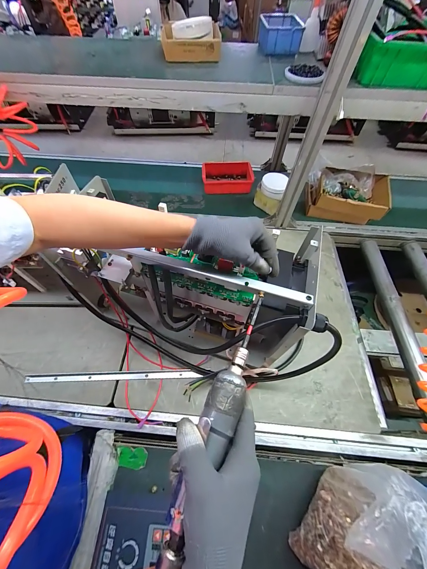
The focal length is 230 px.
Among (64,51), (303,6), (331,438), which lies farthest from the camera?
(303,6)

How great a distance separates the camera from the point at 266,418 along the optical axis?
1.711 ft

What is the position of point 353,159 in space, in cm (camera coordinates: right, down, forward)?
(66.6, -60.1, 108.3)

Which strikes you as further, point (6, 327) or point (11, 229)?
point (6, 327)

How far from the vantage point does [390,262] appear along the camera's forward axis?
1.59 m

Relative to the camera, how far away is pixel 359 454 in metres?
0.50

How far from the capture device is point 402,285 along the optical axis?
1.51 meters

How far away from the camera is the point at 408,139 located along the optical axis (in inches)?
42.04

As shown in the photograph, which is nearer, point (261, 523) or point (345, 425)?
point (261, 523)

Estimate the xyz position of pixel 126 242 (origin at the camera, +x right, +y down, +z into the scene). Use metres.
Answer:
(-0.119, -0.058, 0.302)

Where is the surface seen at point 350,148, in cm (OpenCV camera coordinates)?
(66.7, -66.6, 110.3)

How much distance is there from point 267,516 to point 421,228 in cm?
98.8

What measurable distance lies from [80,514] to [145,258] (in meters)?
0.48

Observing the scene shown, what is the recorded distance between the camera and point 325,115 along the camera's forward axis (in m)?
0.51

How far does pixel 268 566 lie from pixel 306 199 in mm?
959

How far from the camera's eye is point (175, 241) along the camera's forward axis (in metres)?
0.31

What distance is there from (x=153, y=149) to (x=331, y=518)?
1.33 m

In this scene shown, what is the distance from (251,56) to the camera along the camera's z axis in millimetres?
608

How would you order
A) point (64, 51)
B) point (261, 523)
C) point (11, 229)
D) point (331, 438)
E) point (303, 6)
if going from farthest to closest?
point (303, 6)
point (64, 51)
point (331, 438)
point (261, 523)
point (11, 229)

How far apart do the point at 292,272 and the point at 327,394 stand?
0.34 m

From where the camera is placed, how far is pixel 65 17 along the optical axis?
92.8cm

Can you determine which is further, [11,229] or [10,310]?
[10,310]

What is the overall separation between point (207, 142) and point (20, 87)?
30.61 inches
